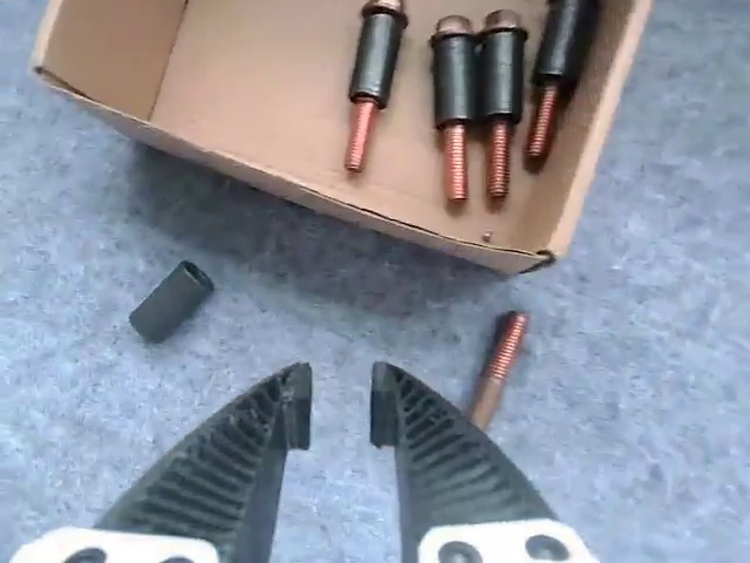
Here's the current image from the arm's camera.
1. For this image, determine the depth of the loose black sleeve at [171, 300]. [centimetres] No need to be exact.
I'd say 23 centimetres.
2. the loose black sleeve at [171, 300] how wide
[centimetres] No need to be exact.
Something like 2 centimetres.
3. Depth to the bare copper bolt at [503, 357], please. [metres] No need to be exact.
Approximately 0.21 metres.
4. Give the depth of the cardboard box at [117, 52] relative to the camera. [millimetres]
Approximately 217 millimetres.
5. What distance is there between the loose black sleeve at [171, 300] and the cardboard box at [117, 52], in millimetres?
approx 104 millimetres
